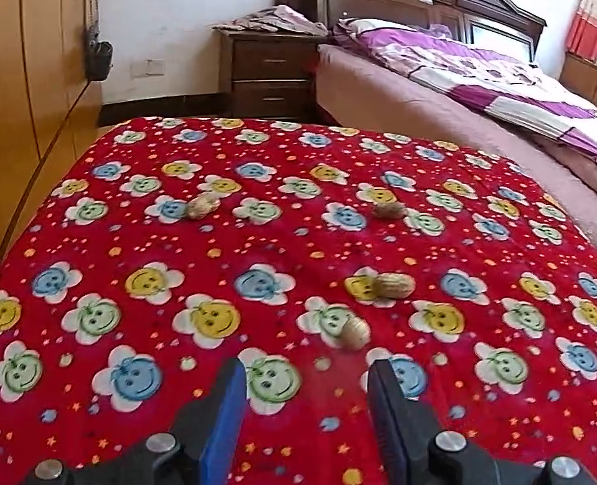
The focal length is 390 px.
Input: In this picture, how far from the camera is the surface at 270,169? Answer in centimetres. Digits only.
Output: 38.3
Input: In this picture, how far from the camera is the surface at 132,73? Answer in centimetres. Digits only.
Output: 176.0
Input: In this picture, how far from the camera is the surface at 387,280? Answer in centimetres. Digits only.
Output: 24.7
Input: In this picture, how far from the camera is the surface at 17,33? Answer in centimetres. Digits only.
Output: 56.7
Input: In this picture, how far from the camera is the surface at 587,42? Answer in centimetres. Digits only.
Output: 233.1
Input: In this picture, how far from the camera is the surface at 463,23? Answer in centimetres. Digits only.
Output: 207.4
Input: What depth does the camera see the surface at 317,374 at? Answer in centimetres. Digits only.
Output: 19.9
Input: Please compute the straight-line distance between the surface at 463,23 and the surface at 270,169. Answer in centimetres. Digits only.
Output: 242.3
